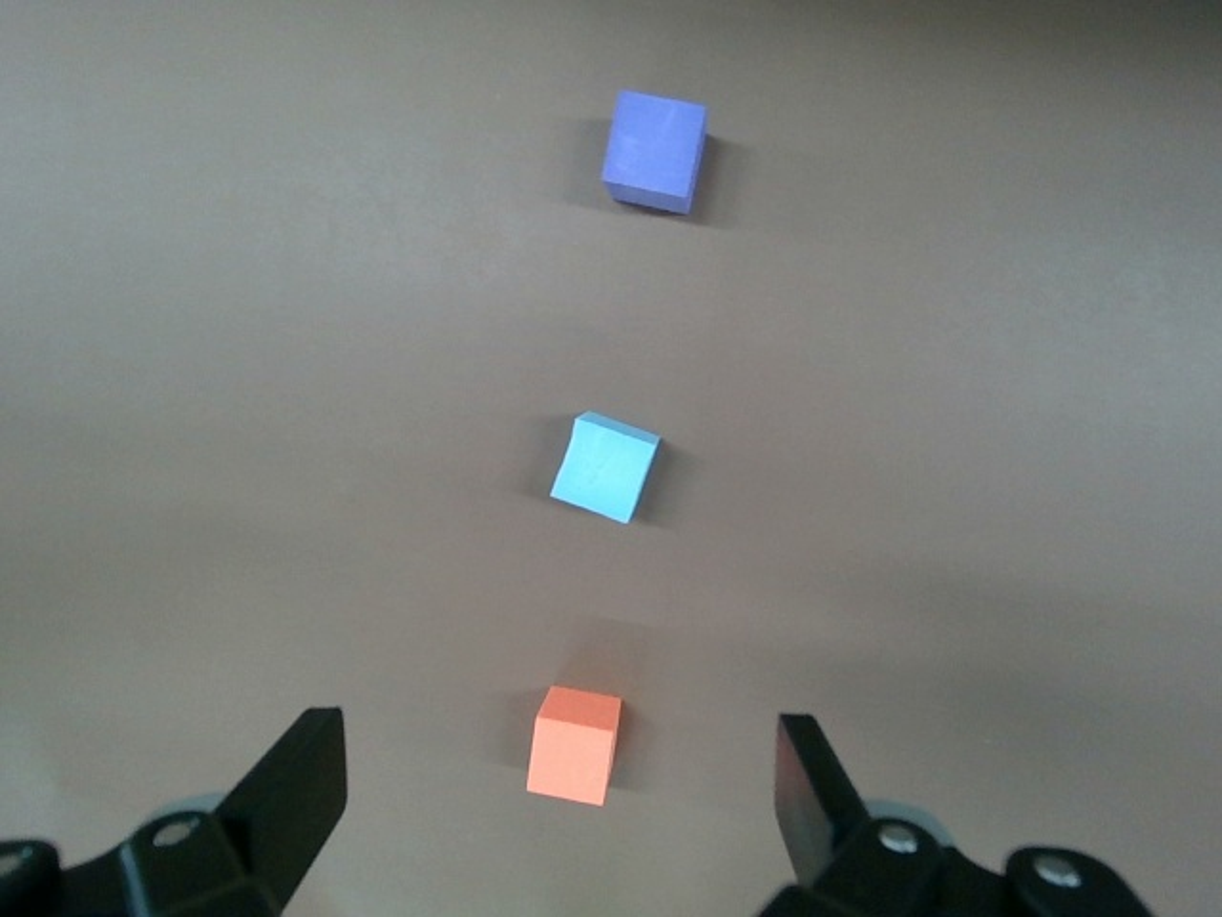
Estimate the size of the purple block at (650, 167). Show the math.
Actual size ≈ 7.2 cm
Edges: (643, 207), (665, 98)
Apparent size = sqrt((665 - 643)^2 + (207 - 98)^2) = 111 px
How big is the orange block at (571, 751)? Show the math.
Actual size ≈ 8.2 cm
Edges: (564, 798), (582, 691)
Apparent size = sqrt((582 - 564)^2 + (798 - 691)^2) = 109 px
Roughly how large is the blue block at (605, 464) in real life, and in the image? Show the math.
Actual size ≈ 6.7 cm
Edges: (589, 511), (620, 423)
Apparent size = sqrt((620 - 589)^2 + (511 - 423)^2) = 93 px
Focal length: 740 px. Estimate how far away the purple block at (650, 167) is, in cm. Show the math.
Depth = focal length * actual size / apparent size = 740 * 7.2 / 111 = 48.0 cm
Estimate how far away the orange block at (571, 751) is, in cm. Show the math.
Depth = focal length * actual size / apparent size = 740 * 8.2 / 109 = 55.7 cm
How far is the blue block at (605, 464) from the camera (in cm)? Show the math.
Depth = focal length * actual size / apparent size = 740 * 6.7 / 93 = 53.3 cm
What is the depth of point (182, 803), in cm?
67.7
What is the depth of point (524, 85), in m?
0.554
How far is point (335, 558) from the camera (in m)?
0.626
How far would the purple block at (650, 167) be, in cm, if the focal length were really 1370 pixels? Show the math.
Depth = focal length * actual size / apparent size = 1370 * 7.2 / 111 = 88.9 cm
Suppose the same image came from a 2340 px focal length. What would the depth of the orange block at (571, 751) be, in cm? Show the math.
Depth = focal length * actual size / apparent size = 2340 * 8.2 / 109 = 176.0 cm
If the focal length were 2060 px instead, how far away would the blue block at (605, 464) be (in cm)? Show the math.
Depth = focal length * actual size / apparent size = 2060 * 6.7 / 93 = 148.4 cm
